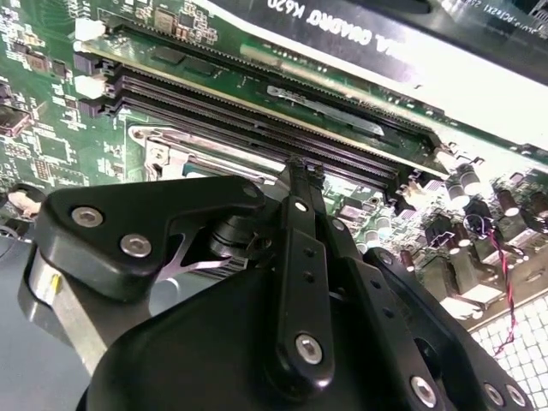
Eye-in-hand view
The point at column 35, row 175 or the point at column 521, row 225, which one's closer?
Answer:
the point at column 521, row 225
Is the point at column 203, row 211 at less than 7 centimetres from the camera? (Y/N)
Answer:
N
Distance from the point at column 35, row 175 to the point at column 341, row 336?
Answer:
about 20.1 centimetres
